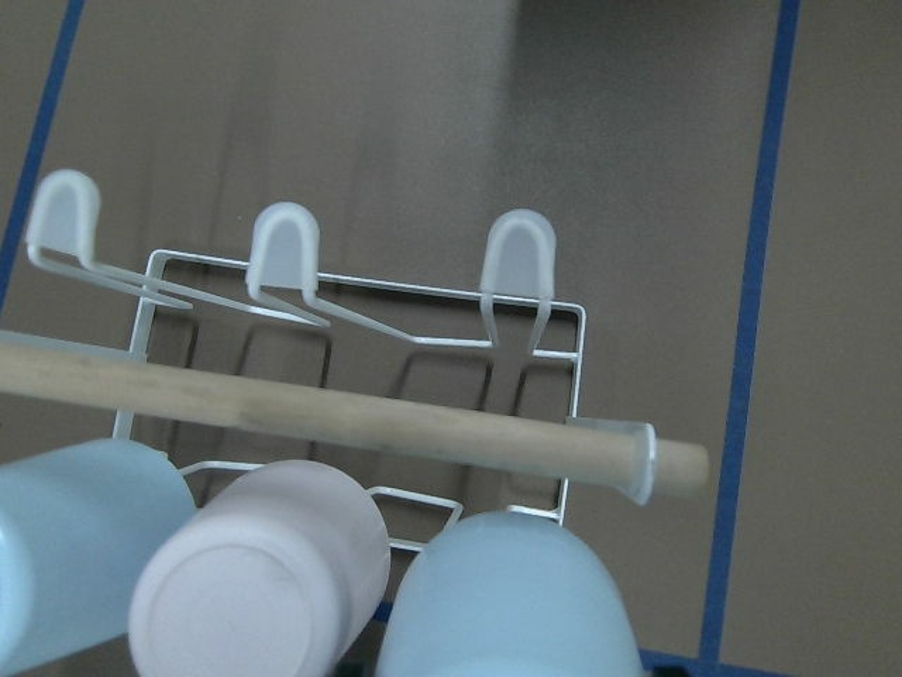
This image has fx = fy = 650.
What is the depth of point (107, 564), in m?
0.207
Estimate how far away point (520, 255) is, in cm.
18.5
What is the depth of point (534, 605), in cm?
13.8
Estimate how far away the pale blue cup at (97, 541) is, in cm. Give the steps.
True size: about 7.1 cm
Opposite edges: (97, 440), (97, 642)
Size in pixels = 642 - 440 = 202 px
Distance from the camera = focal length * true size / size in pixels = 650 * 7.1 / 202 = 22.8 cm
